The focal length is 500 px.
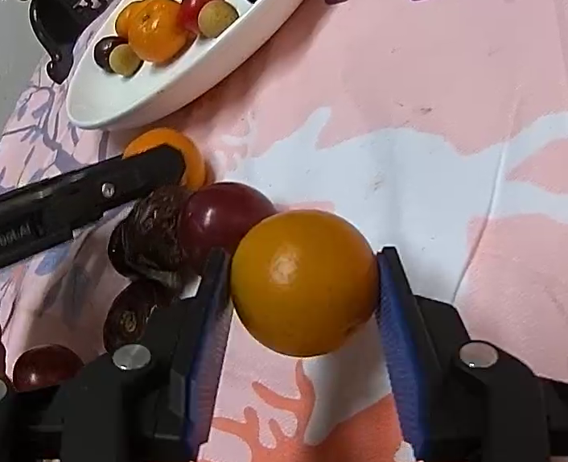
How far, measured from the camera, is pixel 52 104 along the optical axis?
0.504 metres

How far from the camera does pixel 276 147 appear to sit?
0.223m

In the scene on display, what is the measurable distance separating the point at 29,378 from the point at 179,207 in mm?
114

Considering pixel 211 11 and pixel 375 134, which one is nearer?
pixel 375 134

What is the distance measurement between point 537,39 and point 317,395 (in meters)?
0.147

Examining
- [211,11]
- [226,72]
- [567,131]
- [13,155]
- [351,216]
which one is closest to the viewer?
[567,131]

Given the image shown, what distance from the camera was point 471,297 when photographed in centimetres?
13.7

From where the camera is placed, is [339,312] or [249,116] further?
[249,116]

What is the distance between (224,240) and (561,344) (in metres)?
0.118

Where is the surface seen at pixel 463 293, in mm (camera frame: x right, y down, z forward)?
(52, 20, 139)

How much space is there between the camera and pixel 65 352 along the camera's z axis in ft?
0.718

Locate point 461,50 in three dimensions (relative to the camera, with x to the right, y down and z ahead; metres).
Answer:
(0.071, -0.070, 0.178)

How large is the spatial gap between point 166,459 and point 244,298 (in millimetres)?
48

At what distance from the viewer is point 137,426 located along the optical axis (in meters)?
0.072

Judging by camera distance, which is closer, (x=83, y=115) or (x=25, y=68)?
(x=83, y=115)

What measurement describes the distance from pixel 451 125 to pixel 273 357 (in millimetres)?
103

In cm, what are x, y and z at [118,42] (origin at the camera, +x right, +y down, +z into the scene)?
(-13.4, -14.5, 35.9)

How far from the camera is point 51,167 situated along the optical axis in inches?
15.69

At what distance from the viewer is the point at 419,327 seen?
89 millimetres

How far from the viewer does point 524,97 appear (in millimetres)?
150

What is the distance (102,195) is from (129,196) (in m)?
0.015

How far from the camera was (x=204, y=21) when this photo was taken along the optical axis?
0.893 ft

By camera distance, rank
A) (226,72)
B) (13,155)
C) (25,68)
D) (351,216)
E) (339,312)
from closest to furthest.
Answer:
(339,312) < (351,216) < (226,72) < (13,155) < (25,68)
